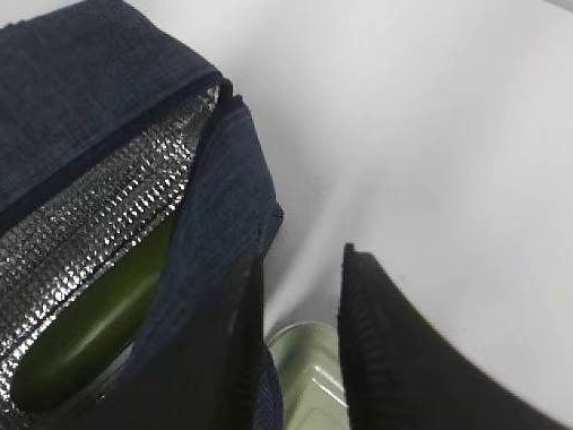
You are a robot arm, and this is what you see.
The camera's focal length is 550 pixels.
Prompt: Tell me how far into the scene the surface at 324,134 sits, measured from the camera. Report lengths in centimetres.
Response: 39.4 centimetres

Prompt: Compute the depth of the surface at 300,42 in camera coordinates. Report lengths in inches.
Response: 16.3 inches

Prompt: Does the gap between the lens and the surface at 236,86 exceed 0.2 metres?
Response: yes

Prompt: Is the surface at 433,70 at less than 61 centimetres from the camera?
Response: yes

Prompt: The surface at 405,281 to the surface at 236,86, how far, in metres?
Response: 0.185 metres

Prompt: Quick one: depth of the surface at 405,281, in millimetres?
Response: 365 millimetres

